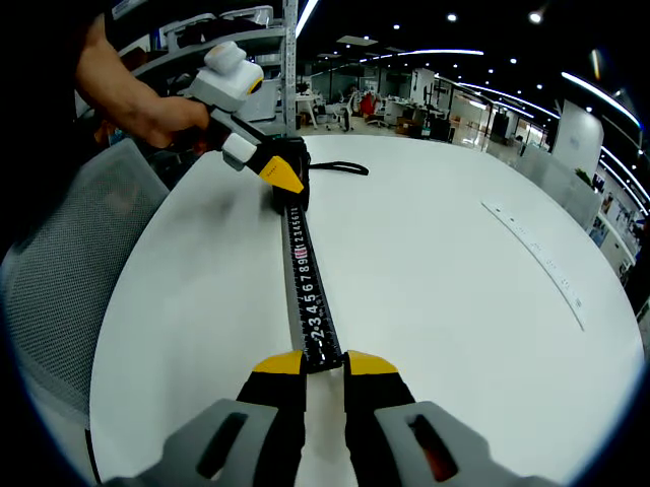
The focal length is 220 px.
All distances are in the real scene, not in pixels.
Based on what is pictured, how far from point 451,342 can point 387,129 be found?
4.910 metres

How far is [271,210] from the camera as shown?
0.267 metres

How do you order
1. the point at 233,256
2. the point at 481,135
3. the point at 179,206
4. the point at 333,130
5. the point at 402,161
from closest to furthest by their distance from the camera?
the point at 233,256 < the point at 179,206 < the point at 402,161 < the point at 333,130 < the point at 481,135

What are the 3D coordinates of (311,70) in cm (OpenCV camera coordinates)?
(-44.7, -460.0, 403.3)

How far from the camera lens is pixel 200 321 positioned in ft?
0.488

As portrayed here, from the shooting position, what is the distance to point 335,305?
0.168 meters

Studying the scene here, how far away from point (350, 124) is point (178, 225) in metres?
4.793

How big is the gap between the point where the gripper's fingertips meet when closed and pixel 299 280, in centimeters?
5.8

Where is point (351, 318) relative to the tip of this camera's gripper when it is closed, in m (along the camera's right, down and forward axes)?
(0.014, -0.010, 0.035)

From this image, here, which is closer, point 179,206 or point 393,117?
point 179,206

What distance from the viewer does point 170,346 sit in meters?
0.127

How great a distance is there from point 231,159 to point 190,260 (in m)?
0.121

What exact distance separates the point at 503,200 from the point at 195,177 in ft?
2.175

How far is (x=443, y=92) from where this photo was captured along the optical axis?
3.762 meters

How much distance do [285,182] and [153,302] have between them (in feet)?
0.625

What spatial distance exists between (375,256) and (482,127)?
6359mm

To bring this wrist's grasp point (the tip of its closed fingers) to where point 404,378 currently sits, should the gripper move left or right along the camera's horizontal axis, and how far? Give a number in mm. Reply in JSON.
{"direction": "right", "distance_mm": 48}

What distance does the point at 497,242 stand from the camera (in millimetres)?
235

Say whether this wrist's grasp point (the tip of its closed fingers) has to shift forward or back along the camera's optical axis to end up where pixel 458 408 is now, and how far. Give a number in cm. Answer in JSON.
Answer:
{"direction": "back", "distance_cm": 2.5}

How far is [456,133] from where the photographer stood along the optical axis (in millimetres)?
4058

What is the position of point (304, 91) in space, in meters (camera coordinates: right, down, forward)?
(-0.533, -3.446, 3.704)

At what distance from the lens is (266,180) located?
21.8cm

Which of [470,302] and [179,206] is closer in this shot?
[470,302]

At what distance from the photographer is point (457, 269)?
0.199 meters

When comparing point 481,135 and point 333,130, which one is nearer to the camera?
point 333,130

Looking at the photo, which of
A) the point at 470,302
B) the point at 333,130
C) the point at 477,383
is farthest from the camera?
the point at 333,130

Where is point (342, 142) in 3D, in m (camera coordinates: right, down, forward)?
(0.037, -0.291, 0.525)
